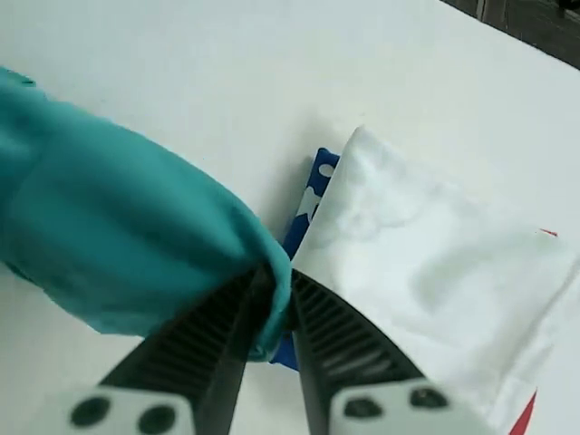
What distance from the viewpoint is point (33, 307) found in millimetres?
235

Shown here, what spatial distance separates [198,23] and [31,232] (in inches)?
8.40

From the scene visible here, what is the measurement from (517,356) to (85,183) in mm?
233

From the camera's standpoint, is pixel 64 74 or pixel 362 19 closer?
pixel 64 74

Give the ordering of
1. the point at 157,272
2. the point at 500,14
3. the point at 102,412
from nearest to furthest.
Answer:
the point at 102,412
the point at 157,272
the point at 500,14

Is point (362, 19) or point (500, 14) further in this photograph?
point (500, 14)

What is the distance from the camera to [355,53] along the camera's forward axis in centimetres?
33.0

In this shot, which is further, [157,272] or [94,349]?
[94,349]

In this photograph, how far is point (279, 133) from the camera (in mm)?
297

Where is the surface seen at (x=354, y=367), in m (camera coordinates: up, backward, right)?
(-0.033, -0.089, 0.012)

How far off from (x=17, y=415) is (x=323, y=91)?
0.931 ft

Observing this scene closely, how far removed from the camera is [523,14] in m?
1.36

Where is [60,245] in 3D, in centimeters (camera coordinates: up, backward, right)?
(-1.0, -15.0, -8.7)

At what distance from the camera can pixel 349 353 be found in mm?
93

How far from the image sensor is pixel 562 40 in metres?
1.38

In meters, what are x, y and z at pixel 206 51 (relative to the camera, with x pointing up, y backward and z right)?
(0.121, -0.298, -0.068)

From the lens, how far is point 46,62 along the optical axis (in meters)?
0.27

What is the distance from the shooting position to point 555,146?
0.36 m

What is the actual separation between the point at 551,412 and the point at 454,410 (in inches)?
12.01

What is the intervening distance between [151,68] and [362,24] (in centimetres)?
17.3

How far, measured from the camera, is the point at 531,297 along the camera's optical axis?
0.23 metres

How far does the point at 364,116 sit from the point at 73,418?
288mm

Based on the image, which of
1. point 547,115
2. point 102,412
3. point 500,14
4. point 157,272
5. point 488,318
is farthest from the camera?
point 500,14
